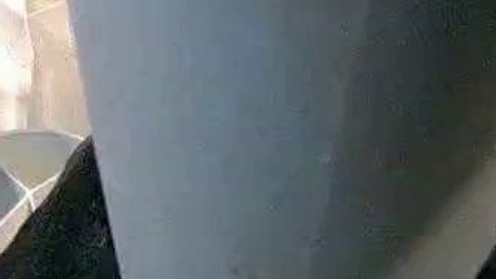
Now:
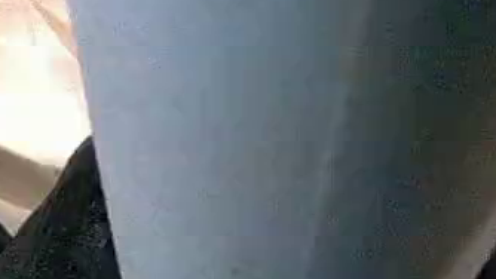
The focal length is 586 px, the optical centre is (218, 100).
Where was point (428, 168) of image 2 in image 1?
on the gripper
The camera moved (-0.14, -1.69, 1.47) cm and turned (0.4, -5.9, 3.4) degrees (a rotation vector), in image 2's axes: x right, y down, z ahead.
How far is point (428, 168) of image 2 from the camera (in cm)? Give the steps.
Match in image 1: it moves with the camera, so can't triangulate
Estimated depth ≈ 4.8 cm
